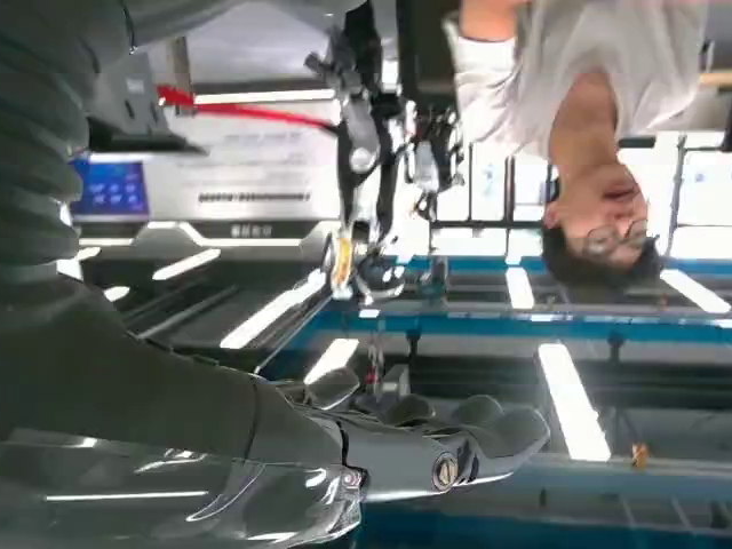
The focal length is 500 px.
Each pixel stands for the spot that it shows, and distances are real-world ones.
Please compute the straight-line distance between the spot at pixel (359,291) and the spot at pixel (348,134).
Roughly 71 cm in a straight line.
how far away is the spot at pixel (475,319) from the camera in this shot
448 cm, roughly.
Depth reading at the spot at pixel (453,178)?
Maybe 445 cm.
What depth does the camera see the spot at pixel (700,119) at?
Somewhere near 262 cm.
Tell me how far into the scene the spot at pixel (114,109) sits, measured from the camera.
That's 129 cm.
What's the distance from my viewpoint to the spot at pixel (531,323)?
Its depth is about 444 cm.
